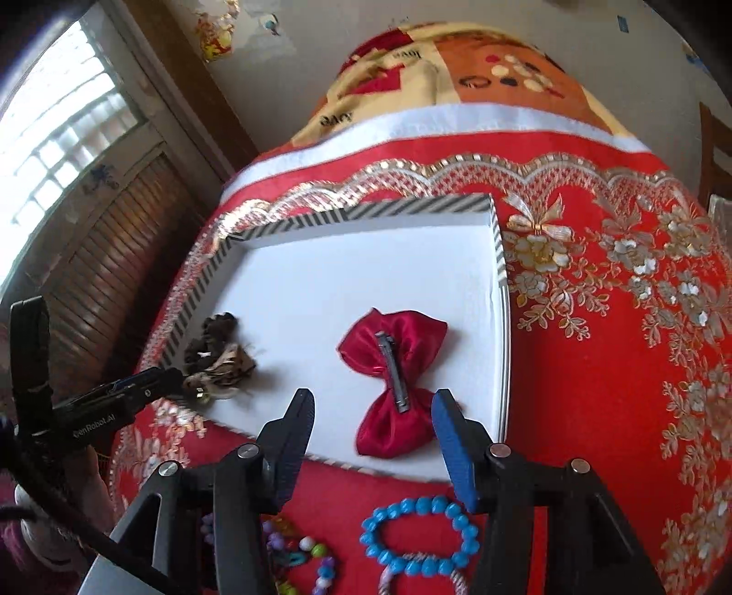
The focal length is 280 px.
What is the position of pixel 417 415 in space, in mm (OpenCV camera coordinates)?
(29, 53, 158)

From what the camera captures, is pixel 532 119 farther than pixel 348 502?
Yes

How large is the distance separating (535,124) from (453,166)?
131 millimetres

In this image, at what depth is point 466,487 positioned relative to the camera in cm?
6.8

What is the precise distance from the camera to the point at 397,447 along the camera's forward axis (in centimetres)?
15.7

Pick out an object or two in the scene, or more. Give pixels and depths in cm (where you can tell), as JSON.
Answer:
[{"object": "red satin bow clip", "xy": [394, 371], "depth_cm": 17.4}, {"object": "patterned blanket", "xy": [458, 69]}, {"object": "striped ring", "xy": [421, 577]}, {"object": "blue bead bracelet", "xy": [419, 536]}]

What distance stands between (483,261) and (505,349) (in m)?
0.101

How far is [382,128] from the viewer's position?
300 millimetres

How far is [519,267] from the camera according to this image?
8.32 inches

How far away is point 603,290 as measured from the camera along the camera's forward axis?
17.2 centimetres

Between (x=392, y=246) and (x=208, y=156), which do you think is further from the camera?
(x=208, y=156)

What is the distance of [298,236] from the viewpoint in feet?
1.035

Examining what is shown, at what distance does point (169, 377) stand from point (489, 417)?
269mm

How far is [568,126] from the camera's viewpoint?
216 mm

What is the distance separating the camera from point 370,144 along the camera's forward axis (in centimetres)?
30.8

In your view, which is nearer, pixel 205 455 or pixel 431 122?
pixel 205 455

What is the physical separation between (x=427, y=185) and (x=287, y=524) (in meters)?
0.334

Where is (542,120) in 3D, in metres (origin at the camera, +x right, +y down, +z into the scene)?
(0.212, -0.250, 0.226)
